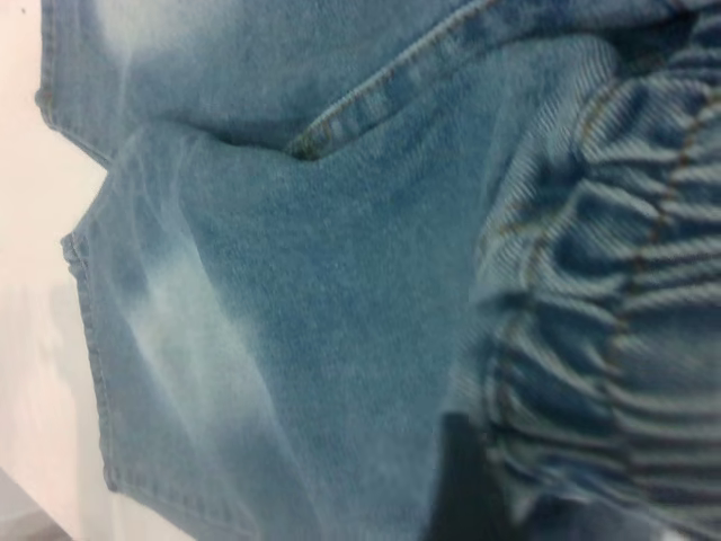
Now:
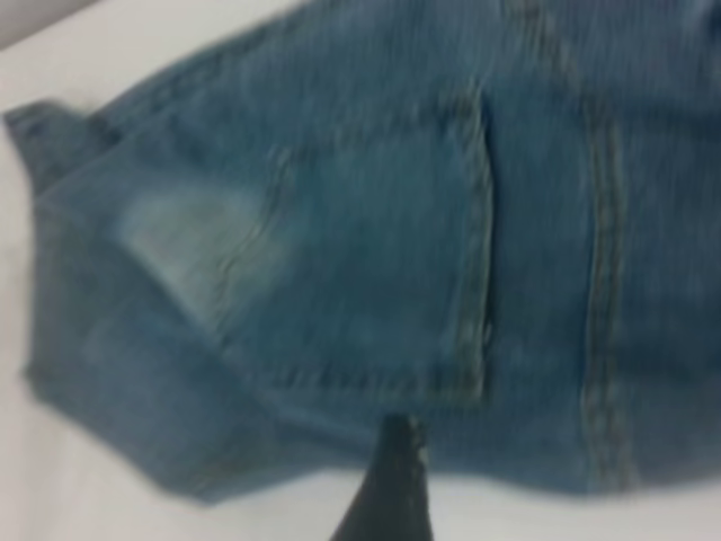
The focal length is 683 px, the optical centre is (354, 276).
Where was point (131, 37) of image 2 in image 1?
out of view
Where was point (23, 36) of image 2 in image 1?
out of view
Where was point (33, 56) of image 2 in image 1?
out of view
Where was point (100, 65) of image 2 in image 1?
out of view
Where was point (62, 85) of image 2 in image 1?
out of view
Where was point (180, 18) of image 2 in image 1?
out of view
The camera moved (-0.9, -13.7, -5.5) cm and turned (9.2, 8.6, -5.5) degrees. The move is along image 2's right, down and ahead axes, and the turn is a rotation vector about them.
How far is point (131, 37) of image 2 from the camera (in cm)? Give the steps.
Match in image 1: out of view, so can't triangulate
Depth by eye ≈ 46.2 cm
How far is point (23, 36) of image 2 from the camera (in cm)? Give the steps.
Match in image 1: out of view, so can't triangulate
Depth by eye ≈ 57.5 cm
